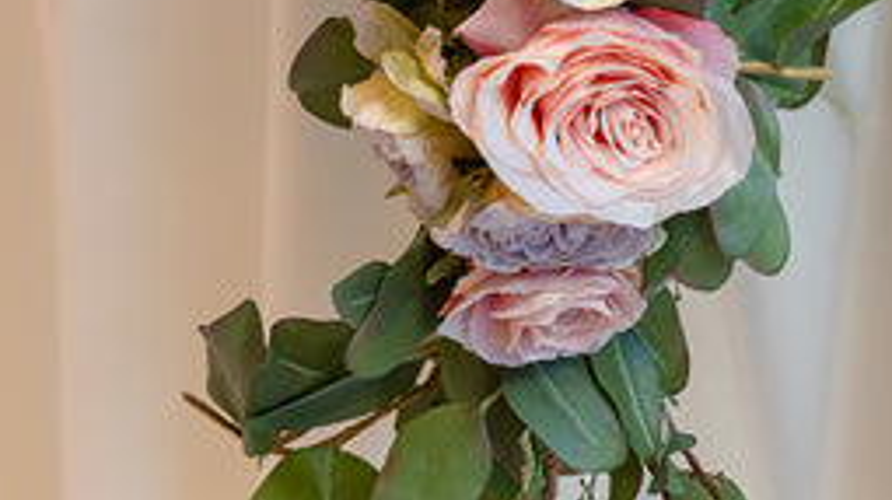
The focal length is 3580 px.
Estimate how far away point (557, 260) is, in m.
1.14
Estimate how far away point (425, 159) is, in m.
1.16
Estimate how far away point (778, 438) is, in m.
1.33
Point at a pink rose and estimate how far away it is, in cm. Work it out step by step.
Pixel: (610, 117)
Edge pixels: (452, 117), (746, 117)
Size in the image = 746 − 452 = 294 px
Actual size ≈ 9.2 cm
Distance = focal length × actual size / size in the image = 3580 × 9.2 / 294 = 112.0 cm
